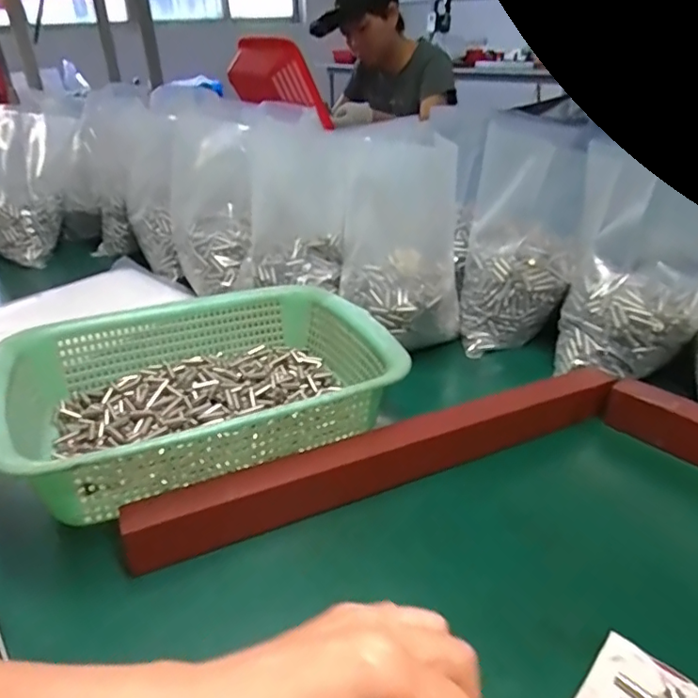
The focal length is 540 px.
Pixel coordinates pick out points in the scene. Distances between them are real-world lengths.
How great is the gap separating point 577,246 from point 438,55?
3.403ft

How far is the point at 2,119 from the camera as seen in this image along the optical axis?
2.409 feet

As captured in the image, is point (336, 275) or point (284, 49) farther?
point (284, 49)

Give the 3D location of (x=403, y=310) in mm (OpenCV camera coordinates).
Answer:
(52, -37, 526)

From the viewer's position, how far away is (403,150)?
0.500m

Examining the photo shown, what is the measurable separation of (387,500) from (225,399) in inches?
7.73

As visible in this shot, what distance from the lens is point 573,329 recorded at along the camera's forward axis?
0.520 meters

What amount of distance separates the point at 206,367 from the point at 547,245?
0.364m

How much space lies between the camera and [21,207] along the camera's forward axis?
2.551 ft

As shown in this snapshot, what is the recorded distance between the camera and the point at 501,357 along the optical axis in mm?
579

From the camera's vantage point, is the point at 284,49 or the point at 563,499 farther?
the point at 284,49

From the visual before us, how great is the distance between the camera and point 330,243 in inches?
22.95

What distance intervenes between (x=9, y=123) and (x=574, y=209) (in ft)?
2.373

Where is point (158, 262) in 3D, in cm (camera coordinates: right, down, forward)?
(-26.0, -11.8, 74.4)

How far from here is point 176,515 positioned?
0.333 metres

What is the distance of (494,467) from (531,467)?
0.117ft

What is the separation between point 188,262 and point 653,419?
53.1cm

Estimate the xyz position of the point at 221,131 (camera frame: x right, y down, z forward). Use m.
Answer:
(-0.154, -0.264, 0.659)

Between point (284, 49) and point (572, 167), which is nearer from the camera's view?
point (572, 167)

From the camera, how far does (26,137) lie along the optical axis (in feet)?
2.445

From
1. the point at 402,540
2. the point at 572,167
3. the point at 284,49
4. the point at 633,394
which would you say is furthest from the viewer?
the point at 284,49

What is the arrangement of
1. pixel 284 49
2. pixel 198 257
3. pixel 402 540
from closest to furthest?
pixel 402 540
pixel 198 257
pixel 284 49

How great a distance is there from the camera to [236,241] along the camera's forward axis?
2.167 feet
